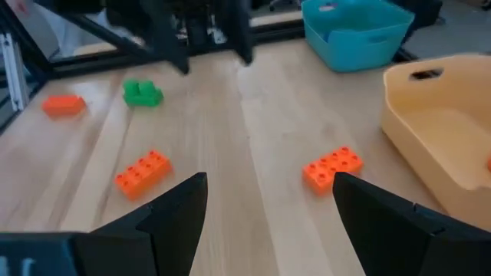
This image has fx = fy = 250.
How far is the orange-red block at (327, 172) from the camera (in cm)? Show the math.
Physical span ≈ 6.7 cm
Edges: (307, 184), (357, 155)
Span in pixels = √((357 - 307)² + (184 - 155)²) = 58 px
Depth = focal length × physical span / span in pixels = 250 × 6.7 / 58 = 28.9 cm
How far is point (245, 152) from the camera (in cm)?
33.2
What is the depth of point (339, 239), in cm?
23.9
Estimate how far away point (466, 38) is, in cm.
206.3
